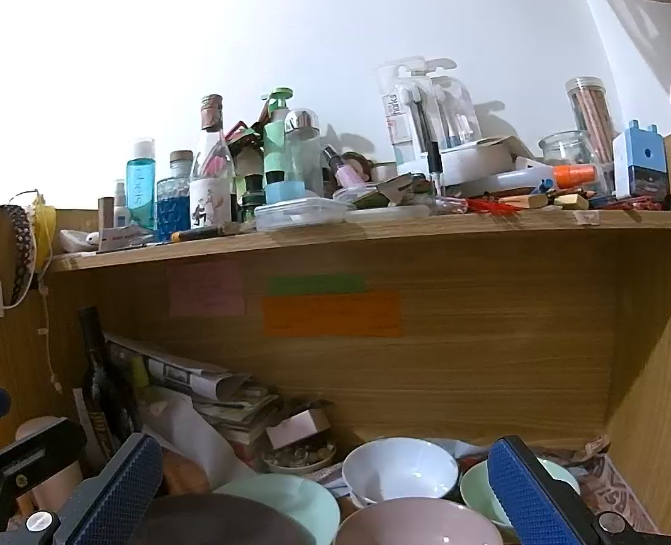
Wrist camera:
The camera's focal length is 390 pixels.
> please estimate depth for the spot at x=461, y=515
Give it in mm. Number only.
327
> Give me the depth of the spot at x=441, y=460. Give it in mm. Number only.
452
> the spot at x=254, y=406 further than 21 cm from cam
yes
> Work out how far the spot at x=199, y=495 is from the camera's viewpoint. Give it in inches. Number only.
15.9
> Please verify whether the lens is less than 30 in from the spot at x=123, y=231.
yes
